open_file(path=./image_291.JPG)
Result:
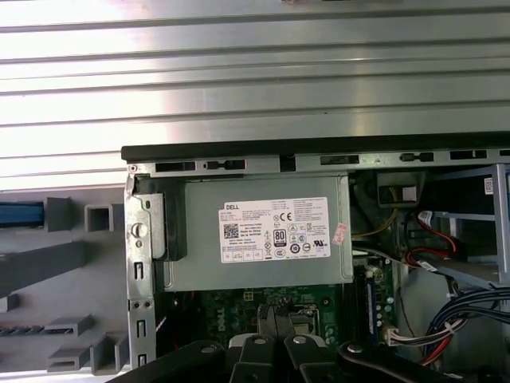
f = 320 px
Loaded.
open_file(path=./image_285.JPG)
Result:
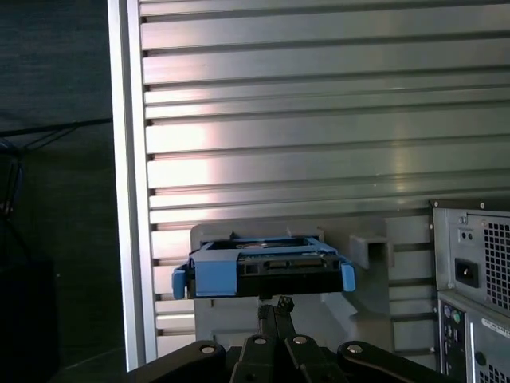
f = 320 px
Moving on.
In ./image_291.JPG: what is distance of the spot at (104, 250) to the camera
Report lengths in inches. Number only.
15
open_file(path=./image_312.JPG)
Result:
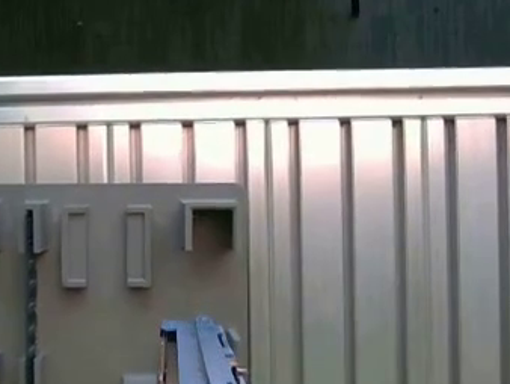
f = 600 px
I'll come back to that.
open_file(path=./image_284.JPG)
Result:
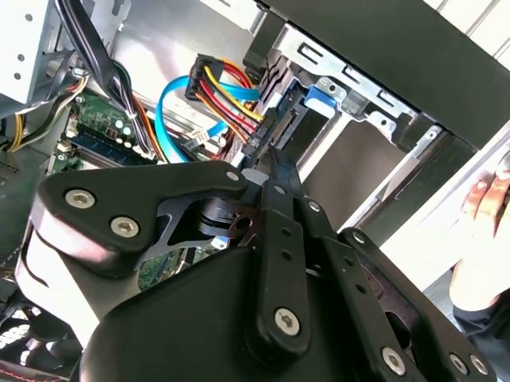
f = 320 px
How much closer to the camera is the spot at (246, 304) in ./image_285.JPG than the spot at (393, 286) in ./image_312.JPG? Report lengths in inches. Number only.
5
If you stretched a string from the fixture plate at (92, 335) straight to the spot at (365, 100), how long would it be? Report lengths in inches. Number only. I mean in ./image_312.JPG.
11
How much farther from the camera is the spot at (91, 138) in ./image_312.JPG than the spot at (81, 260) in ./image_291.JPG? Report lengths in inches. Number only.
3
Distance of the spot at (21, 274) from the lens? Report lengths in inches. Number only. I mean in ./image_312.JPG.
16
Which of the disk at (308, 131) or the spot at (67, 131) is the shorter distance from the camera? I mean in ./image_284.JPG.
disk at (308, 131)
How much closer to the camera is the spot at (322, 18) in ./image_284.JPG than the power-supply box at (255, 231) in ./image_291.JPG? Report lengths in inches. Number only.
3
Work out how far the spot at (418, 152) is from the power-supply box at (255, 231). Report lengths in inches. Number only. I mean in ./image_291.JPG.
5
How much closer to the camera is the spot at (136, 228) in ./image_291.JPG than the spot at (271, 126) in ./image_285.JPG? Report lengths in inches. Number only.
6
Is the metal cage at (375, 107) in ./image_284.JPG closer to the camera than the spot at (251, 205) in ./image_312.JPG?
Yes
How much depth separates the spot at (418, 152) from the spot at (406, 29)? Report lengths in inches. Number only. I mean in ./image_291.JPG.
7
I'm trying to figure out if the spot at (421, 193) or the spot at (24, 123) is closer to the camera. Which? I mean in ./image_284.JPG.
spot at (421, 193)
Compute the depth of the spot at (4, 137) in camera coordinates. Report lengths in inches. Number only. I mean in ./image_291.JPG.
15
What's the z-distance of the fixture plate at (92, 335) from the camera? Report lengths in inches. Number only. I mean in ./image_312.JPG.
17
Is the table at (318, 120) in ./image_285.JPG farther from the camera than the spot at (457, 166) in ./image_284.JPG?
Yes
